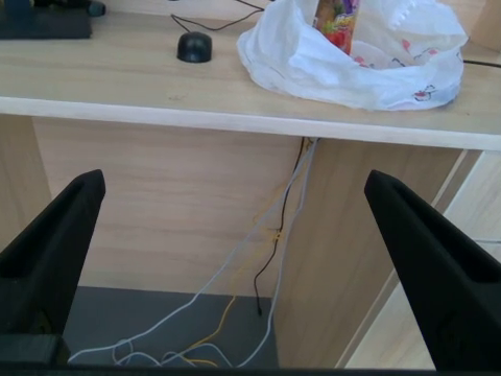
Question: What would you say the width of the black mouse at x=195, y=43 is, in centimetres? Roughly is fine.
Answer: approx. 5 cm

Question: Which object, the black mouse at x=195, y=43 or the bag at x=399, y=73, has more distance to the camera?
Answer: the black mouse

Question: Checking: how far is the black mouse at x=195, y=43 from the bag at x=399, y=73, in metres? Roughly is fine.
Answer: approx. 0.27 m

